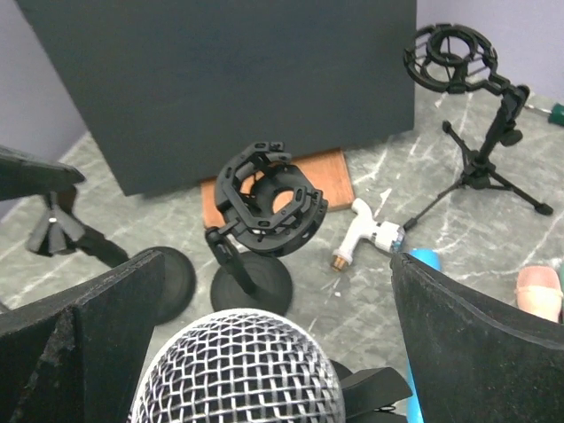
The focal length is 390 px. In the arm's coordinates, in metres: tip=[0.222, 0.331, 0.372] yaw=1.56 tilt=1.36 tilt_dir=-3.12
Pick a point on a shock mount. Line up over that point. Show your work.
Shock mount: pixel (436, 35)
Where the gripper would land: (324, 365)
Offset right in the image ≈ 0.142 m
Offset up in the image ≈ 0.307 m
Image right, in the arm's axes = (cos(yaw), sin(yaw)) = (cos(1.56), sin(1.56)) = (0.011, 1.000)
Image up, in the arm's axes = (-sin(yaw), cos(yaw)) = (-1.000, 0.011)
Move = offset right × image right + offset up × image up = 0.142 × (0.011, 1.000) + 0.307 × (-1.000, 0.011) = (-0.305, 0.145) m
Target = tip + move = (0.222, 0.331) + (-0.305, 0.145) = (-0.083, 0.476) m
Length of the move = √((-0.305)² + 0.145²) = 0.338 m
Lined up to begin with (within 0.02 m)? 0.338 ≥ 0.02, so no
